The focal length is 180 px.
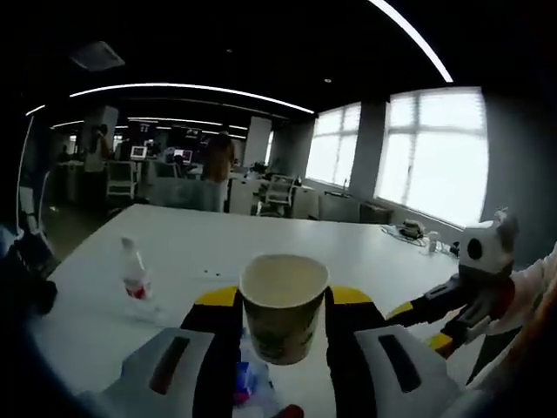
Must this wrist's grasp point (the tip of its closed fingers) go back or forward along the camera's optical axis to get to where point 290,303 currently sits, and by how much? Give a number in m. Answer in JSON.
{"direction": "back", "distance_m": 0.035}

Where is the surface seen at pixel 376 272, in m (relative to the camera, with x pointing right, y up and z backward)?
(0.361, -0.254, -0.622)

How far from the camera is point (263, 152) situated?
551.0 cm

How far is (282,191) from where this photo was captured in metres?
3.47

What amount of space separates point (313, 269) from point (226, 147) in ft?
8.79

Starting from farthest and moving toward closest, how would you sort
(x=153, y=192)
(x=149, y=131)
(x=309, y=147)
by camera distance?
1. (x=309, y=147)
2. (x=149, y=131)
3. (x=153, y=192)

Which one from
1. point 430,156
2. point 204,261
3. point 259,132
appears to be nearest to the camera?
point 204,261

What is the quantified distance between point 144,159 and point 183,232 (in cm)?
316.1

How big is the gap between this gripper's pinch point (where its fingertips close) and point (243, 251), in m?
0.53

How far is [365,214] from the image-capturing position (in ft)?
7.47

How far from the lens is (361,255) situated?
2.510 ft

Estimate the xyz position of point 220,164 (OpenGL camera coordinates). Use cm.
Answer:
(-91.7, 62.0, -251.2)

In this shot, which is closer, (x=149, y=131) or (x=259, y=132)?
(x=149, y=131)

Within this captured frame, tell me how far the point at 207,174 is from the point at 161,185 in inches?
67.05

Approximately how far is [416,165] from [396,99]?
1.22 meters

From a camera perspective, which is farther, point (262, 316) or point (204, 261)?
point (204, 261)

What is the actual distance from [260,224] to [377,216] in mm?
1847

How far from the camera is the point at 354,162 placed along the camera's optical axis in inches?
123.25

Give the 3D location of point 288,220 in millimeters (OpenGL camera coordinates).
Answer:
(28, -83, -1105)

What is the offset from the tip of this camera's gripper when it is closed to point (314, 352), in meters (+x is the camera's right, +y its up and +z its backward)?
(0.060, -0.220, -0.137)

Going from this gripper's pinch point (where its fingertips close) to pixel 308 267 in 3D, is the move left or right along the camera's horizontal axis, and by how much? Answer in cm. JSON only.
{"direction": "right", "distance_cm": 2.0}

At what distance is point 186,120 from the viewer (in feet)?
15.54

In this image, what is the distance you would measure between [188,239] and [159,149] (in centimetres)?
333.8

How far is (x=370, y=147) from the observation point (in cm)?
279.0

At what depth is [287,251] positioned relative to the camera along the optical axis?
692 mm

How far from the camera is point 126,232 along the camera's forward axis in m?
0.50

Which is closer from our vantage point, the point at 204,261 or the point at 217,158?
the point at 204,261
